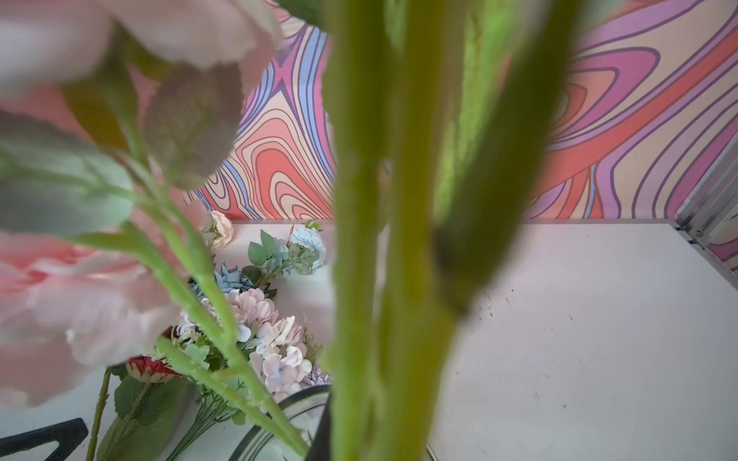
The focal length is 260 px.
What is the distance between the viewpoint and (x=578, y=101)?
383 mm

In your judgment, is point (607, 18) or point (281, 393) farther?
point (607, 18)

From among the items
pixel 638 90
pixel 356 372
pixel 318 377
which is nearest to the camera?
pixel 356 372

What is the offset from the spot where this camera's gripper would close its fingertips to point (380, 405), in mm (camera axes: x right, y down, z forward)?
(8, -5, -22)

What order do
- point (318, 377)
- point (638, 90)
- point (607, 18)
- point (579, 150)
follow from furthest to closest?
1. point (579, 150)
2. point (638, 90)
3. point (607, 18)
4. point (318, 377)

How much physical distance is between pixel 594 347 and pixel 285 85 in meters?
0.58

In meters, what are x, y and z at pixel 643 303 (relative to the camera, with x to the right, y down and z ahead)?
(0.382, 0.091, 0.341)

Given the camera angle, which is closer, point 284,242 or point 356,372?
point 356,372

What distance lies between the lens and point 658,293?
0.35m

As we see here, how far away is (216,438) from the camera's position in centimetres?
30.8

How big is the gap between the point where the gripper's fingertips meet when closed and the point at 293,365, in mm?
203

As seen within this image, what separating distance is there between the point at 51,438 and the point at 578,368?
498 millimetres

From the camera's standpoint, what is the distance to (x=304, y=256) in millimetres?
457

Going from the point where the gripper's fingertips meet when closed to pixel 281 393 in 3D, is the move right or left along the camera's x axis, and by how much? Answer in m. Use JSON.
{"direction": "left", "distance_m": 0.071}

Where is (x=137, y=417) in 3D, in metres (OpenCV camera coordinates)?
(-0.235, 0.191, 0.280)

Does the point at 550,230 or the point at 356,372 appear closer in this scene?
the point at 356,372

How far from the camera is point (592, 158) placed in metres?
0.42

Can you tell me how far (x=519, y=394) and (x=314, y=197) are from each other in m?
0.48

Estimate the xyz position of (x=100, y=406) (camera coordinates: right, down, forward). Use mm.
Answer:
(-331, 216, 336)

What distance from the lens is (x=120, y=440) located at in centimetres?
27.5

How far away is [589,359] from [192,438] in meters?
0.46

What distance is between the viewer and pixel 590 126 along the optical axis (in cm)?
39.8

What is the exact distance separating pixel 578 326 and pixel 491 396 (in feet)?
0.50

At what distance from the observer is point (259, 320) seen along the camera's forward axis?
30.7cm

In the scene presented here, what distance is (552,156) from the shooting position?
0.43 metres

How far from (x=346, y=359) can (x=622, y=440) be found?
1.160 ft

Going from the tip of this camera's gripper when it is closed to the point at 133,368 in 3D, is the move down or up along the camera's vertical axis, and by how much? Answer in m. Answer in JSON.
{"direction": "down", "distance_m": 0.080}
